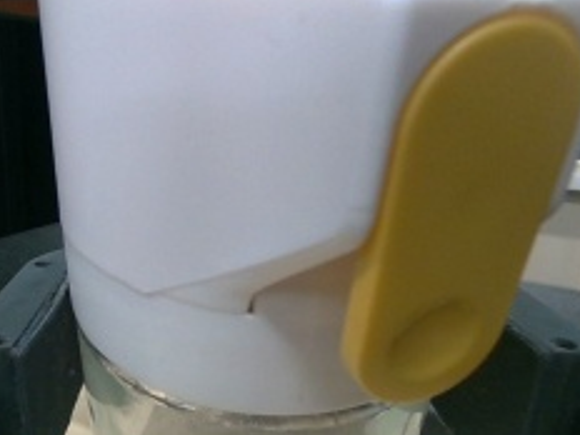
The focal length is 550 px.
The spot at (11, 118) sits 127.3 cm from the camera.
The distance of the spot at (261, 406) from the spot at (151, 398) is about 1.5 cm.
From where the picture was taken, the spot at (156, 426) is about 6.9 cm away.
